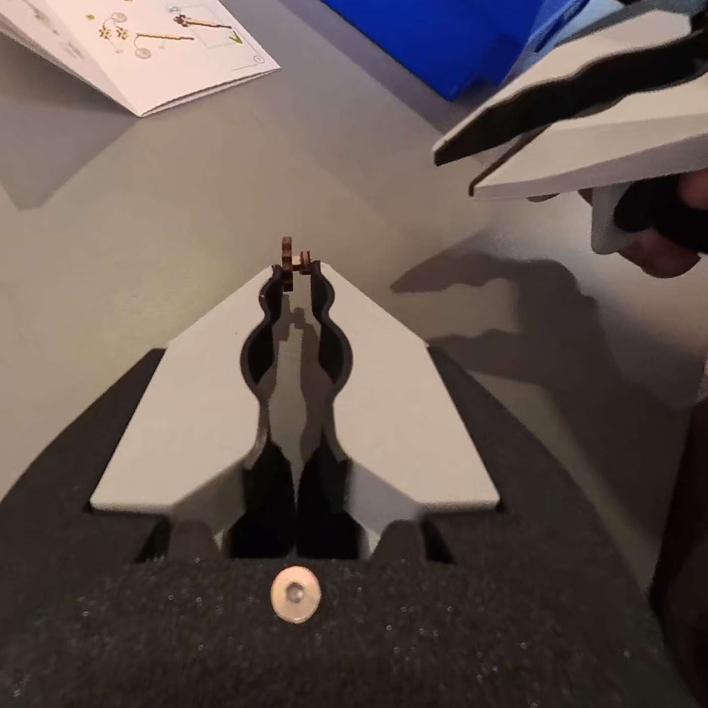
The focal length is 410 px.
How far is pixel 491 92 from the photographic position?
271 mm

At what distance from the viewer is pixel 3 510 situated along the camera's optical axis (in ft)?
0.192

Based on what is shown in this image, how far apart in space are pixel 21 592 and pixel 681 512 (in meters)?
0.247

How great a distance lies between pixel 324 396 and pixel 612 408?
14.5 centimetres

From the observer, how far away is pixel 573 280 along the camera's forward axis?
0.781ft

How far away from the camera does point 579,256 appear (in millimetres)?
246

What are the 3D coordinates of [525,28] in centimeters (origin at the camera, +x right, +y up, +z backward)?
(8.3, 16.2, -19.8)

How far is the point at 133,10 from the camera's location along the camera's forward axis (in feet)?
0.607

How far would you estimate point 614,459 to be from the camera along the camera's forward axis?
208 millimetres

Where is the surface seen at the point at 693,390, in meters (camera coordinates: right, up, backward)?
(0.174, -0.016, -0.241)

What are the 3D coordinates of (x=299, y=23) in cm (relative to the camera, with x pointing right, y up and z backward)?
(-3.5, 20.6, -22.9)

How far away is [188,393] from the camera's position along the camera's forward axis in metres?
0.081

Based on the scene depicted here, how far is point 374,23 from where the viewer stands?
23.6 centimetres

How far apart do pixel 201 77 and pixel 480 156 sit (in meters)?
0.166

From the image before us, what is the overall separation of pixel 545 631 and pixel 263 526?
0.108 metres

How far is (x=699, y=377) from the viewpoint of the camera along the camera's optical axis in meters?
0.247
